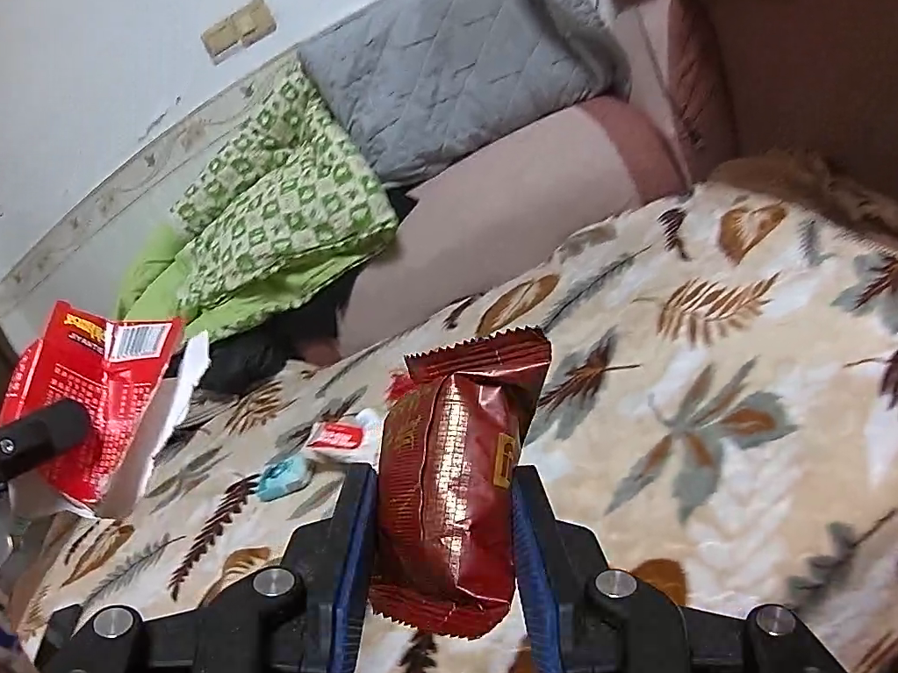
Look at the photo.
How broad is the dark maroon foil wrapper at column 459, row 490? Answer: 2.9 centimeters
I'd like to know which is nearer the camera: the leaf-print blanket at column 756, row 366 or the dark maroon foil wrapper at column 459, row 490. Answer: The dark maroon foil wrapper
